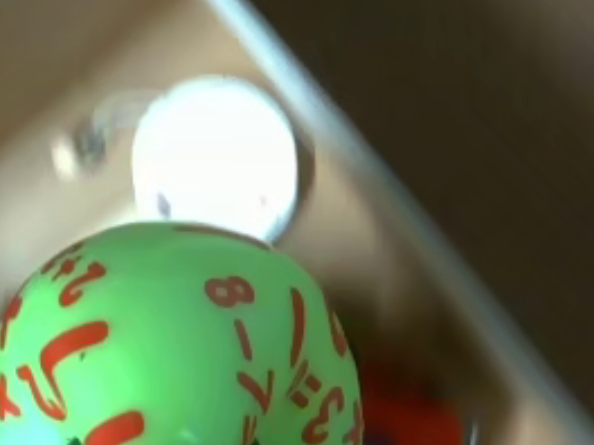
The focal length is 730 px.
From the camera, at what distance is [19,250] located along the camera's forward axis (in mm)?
238

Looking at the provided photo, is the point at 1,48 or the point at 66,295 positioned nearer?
the point at 66,295

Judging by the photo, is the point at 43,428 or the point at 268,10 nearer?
the point at 43,428

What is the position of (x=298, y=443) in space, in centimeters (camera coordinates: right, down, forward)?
(0.0, 3.1, 10.3)

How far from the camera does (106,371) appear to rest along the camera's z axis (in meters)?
0.08

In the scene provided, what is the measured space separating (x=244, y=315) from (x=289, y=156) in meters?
0.14

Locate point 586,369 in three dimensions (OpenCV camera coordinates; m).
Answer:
(0.083, 0.044, 0.234)

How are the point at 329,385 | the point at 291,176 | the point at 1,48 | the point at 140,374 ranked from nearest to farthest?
the point at 140,374
the point at 329,385
the point at 1,48
the point at 291,176

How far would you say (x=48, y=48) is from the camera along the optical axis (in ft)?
0.65

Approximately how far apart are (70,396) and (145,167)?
157mm

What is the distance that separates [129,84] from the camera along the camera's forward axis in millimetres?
234

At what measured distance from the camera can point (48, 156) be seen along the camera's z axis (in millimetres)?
236

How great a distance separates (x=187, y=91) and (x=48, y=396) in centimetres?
16.0

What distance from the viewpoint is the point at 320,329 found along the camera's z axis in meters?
0.11

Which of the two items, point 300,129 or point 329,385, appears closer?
point 329,385

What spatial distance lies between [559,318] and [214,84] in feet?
0.41

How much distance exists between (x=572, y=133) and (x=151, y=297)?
0.571 ft

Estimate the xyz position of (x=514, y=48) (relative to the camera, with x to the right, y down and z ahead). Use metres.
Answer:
(0.062, -0.051, 0.230)

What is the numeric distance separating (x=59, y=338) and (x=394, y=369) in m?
0.16

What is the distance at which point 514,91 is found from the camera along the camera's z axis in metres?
0.23

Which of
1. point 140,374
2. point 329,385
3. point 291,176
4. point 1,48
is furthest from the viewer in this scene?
point 291,176

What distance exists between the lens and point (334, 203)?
234 mm

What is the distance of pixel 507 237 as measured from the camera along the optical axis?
0.23 metres
